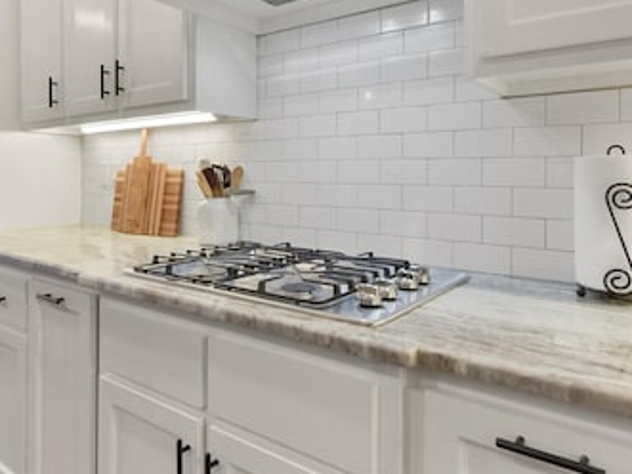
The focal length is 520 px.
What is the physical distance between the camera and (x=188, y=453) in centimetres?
121

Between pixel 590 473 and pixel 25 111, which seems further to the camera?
pixel 25 111

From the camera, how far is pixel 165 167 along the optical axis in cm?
215

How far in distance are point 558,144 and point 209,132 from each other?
1274 millimetres

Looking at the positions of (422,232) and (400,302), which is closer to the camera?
(400,302)

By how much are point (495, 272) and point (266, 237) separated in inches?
31.9

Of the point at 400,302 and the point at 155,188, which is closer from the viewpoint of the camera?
the point at 400,302

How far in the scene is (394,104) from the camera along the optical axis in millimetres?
1538

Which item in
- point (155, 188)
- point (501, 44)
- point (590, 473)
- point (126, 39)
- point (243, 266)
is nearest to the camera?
point (590, 473)

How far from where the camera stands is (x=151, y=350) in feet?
4.14

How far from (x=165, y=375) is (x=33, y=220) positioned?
1595 mm

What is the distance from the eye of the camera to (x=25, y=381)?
168 centimetres

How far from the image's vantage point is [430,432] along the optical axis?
886mm

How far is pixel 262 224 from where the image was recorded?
189cm

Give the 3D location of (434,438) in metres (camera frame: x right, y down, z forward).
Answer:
(0.19, 0.32, 0.88)

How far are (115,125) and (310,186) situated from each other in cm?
99

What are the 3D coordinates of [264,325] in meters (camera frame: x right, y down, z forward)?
(-0.10, 0.16, 1.01)

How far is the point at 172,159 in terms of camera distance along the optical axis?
2.15 m

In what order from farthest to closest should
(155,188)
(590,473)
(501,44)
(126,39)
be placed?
(155,188), (126,39), (501,44), (590,473)

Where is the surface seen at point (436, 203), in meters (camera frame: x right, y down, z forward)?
(0.34, -0.10, 1.50)

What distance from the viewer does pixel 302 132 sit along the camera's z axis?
1755 millimetres

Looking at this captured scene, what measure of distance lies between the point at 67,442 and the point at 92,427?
164mm

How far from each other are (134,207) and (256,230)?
0.65 m
